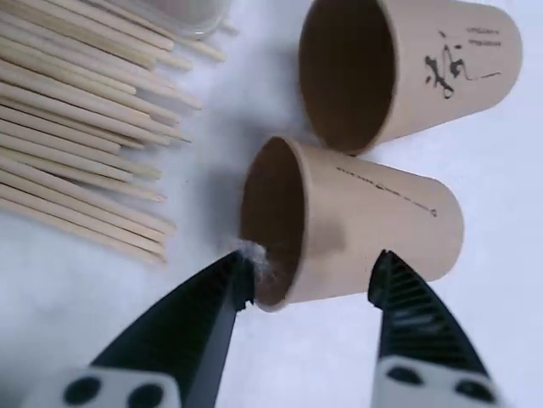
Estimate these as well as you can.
Give me the range from the camera to the spot at pixel column 18, row 251. Tell me briefly.
About 17.3 cm from the camera.
Of the spot at pixel column 481, row 53 and the spot at pixel column 357, row 317, which one is farther from the camera? Tell me briefly.
It's the spot at pixel column 357, row 317.
Give me the range from the camera to the spot at pixel column 65, row 382. Tell me briefly.
It's about 7.5 cm away.
How far do you reckon the spot at pixel column 481, row 53 is from the spot at pixel column 87, row 306? Tell me briefly.
~20.9 cm
the spot at pixel column 221, row 209 further than 40 cm from cam
Reply YES or NO.
NO.
Estimate depth: the spot at pixel column 87, row 306. Tell me briefly.
I'd estimate 18.3 cm.
